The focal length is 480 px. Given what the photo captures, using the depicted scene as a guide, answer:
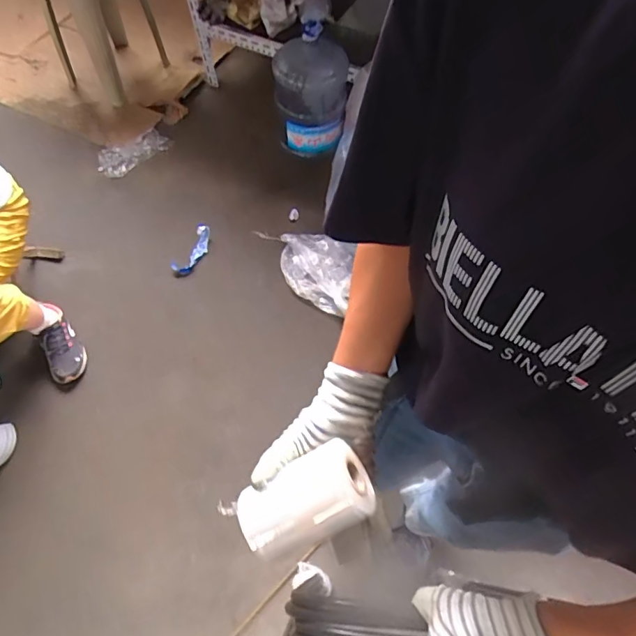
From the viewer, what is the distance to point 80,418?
1336mm

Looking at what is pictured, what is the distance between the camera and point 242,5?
5.788 feet

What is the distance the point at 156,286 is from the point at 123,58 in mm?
1267

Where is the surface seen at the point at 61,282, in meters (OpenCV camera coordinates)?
(-0.843, -0.116, 1.582)

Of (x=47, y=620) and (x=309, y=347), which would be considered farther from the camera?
(x=309, y=347)

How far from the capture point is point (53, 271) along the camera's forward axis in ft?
5.257

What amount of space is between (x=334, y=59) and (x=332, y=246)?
1.958 feet

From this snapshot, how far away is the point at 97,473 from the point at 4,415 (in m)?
0.372

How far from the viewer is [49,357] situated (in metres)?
1.391

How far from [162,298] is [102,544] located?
83.5cm

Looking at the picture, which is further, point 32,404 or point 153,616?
point 32,404

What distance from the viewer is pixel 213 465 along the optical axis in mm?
1241

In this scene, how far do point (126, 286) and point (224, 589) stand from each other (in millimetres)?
1029

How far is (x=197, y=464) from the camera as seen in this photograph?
1.262 metres

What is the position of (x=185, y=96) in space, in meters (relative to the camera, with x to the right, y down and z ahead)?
(-0.574, -0.957, 2.084)

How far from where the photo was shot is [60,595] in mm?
1107

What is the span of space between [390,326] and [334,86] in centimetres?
137.9

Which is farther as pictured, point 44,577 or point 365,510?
point 44,577

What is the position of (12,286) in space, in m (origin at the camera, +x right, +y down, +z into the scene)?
(-0.763, -0.079, 1.204)

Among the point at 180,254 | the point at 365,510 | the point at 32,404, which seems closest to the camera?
the point at 365,510

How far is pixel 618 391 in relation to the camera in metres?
0.235

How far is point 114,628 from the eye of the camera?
1085 millimetres

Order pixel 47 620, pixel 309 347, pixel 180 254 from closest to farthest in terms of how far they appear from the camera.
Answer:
pixel 47 620
pixel 309 347
pixel 180 254
